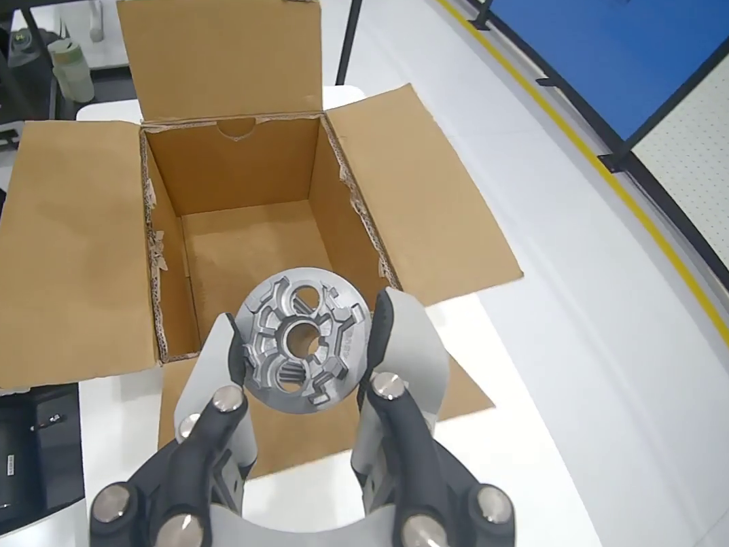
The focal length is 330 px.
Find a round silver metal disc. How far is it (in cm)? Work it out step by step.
Pixel: (304, 322)
Edge pixels: (294, 268), (317, 410)
Size in pixels = √((317 - 294)² + (410 - 268)²) = 144 px
Physical size ≈ 5.2 cm
Distance from the camera = focal length · physical size / size in pixels = 330 · 5.2 / 144 = 11.9 cm
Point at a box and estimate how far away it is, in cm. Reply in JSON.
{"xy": [132, 234], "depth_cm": 31.2}
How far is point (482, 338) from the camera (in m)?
0.490
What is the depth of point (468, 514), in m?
0.069
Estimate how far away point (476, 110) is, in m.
1.839
